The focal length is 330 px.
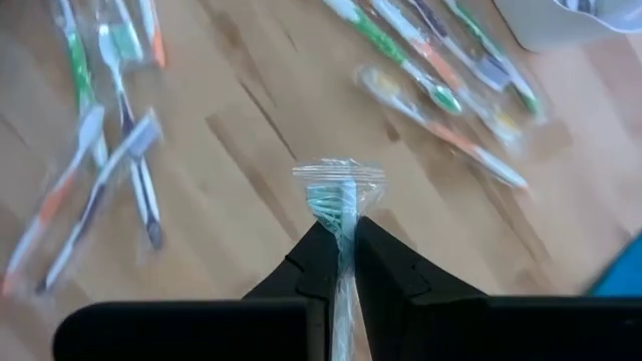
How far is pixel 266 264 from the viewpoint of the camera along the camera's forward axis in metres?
0.29

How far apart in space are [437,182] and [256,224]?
0.17m

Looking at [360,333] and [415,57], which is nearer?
[415,57]

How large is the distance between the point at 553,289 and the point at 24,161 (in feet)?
1.59

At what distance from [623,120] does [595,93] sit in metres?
0.04

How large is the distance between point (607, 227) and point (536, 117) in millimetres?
128

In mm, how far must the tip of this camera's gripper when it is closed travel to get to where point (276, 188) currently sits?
182

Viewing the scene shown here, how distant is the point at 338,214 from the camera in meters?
0.10

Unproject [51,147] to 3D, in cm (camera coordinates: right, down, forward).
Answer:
(-22.4, -2.5, 27.1)

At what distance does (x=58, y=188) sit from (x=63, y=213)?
2.1 cm

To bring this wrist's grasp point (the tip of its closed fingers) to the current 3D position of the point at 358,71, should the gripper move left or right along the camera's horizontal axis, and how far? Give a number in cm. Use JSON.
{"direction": "right", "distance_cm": 2.3}

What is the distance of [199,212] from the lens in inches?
11.15

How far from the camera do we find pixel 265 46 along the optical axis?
273 mm

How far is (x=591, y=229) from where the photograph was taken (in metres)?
0.30

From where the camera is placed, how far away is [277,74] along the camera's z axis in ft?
0.90

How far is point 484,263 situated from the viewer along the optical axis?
30.0cm

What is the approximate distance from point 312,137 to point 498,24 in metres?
0.19

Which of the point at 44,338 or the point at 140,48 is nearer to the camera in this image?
the point at 140,48

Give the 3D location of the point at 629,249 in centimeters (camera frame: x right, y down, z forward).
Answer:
(29.2, 6.8, 30.4)

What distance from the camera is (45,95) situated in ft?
0.88

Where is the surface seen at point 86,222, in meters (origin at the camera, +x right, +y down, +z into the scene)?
(-0.196, 0.038, 0.273)

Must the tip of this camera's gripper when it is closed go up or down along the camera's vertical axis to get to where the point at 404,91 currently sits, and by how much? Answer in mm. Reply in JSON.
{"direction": "up", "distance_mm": 92}

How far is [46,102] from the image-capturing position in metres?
0.27

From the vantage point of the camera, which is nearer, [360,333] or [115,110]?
[115,110]

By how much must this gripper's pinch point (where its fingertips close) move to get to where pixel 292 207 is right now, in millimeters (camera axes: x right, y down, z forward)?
(-34, 7, 178)
